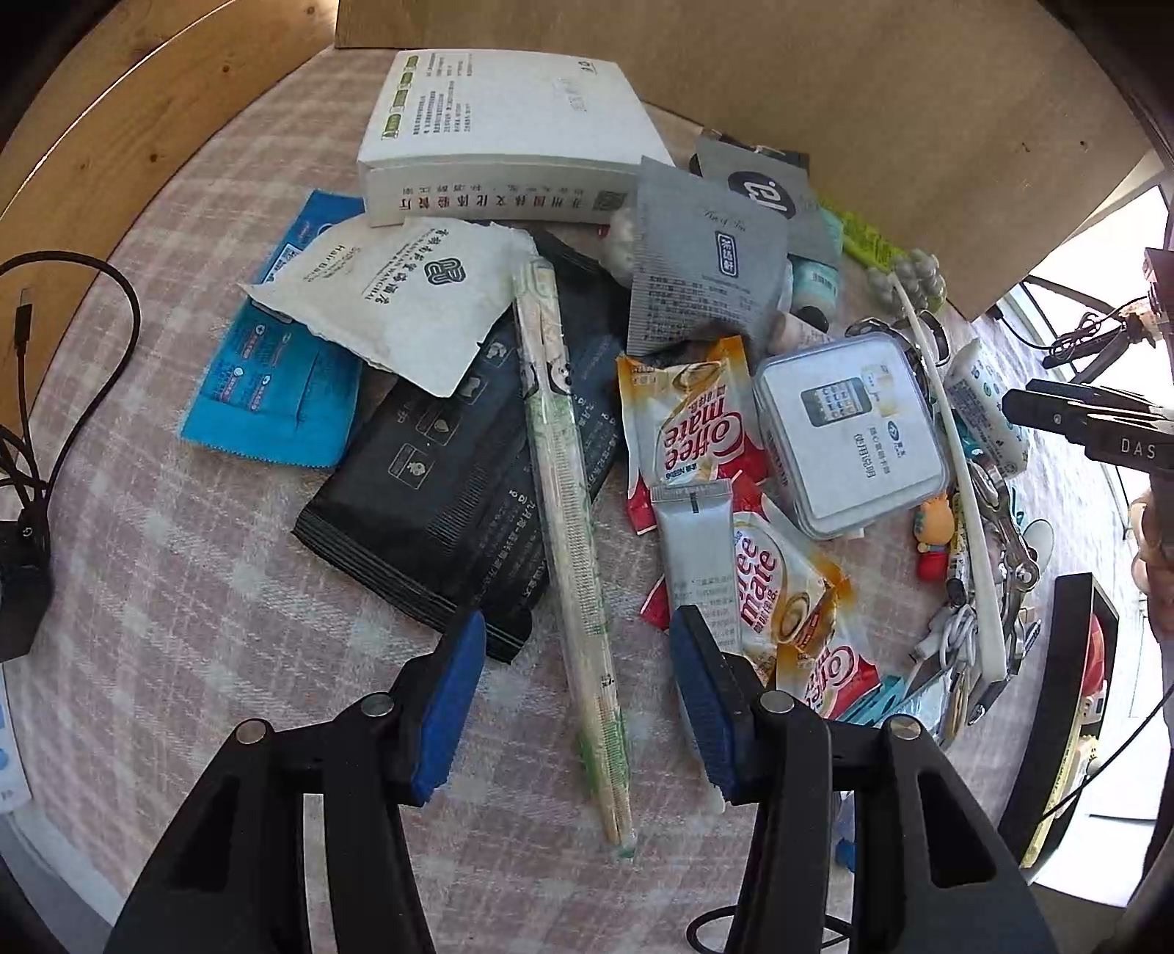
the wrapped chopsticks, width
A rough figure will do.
14 mm
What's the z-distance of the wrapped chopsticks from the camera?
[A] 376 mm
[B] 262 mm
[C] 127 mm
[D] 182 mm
[C]
